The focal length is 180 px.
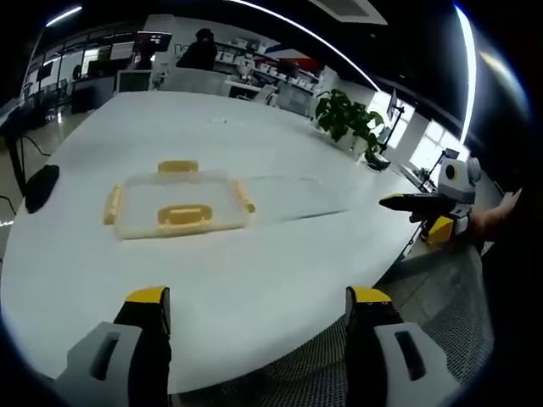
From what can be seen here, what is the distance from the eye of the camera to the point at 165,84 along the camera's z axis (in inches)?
38.10

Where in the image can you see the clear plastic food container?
(176, 203)

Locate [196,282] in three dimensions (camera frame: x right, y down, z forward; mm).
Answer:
(-66, 74, 152)

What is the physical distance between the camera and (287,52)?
13.364ft

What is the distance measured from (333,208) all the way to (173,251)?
29.5cm

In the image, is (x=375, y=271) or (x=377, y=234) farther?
(x=377, y=234)

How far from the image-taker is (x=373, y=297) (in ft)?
0.28

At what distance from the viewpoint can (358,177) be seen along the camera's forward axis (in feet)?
1.88

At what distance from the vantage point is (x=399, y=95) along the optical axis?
11.601 feet

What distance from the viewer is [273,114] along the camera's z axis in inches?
37.29

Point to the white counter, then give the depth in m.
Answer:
[279, 253], 0.215 m

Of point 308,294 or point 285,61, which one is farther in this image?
point 285,61

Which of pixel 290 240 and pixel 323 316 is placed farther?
pixel 290 240

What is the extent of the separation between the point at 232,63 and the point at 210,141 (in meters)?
5.01

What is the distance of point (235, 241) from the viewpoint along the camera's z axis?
0.679 ft

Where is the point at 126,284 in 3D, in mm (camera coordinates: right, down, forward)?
(-130, 74, 118)

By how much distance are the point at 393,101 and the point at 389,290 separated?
231.7cm

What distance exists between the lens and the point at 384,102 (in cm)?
411.3

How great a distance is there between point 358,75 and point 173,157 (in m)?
6.72
